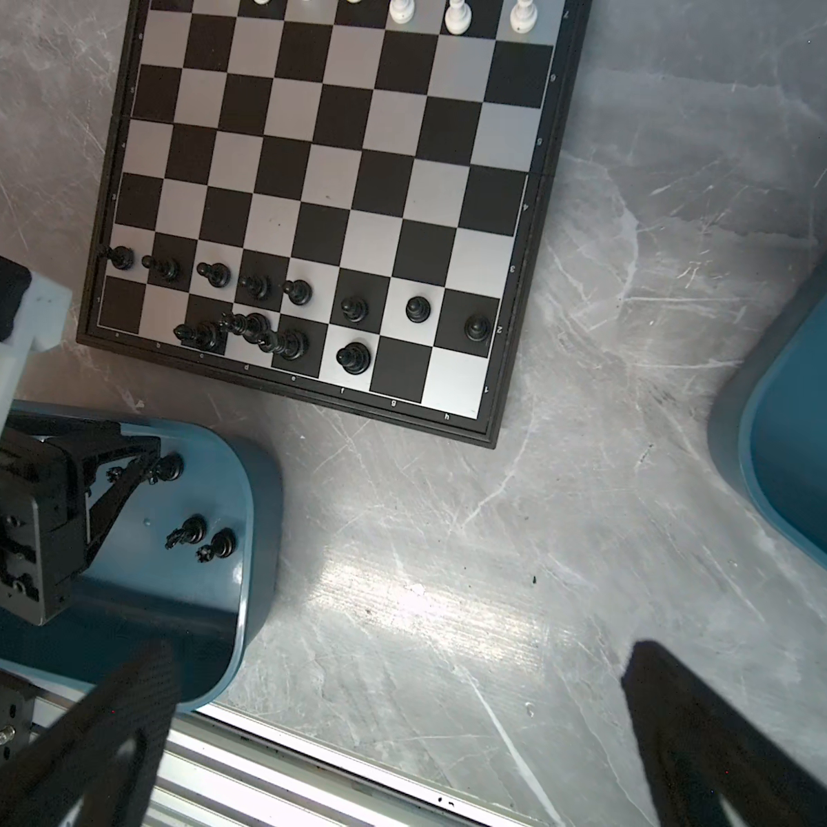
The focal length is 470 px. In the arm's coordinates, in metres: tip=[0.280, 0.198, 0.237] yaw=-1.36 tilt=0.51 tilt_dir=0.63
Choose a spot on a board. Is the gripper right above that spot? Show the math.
Board: at (333, 147)
Going straight down, the gripper lands at: (468, 479)
Gap right in the picture ≈ -0.086 m
Gap up in the picture ≈ 0.206 m
Picture right, in the arm's axes = (cos(yaw), sin(yaw)) = (cos(-1.36), sin(-1.36)) = (0.209, -0.978)
Picture up, in the arm's axes = (-sin(yaw), cos(yaw)) = (0.978, 0.209)
Move = gap right × picture right + gap up × picture up = -0.086 × (0.209, -0.978) + 0.206 × (0.978, 0.209) = (0.183, 0.127) m
New position = tip + move = (0.280, 0.198) + (0.183, 0.127) = (0.463, 0.325) m
Length of the move = √(0.183² + 0.127²) = 0.223 m
Lined up (within 0.02 m)? 0.223 ≥ 0.02, so no
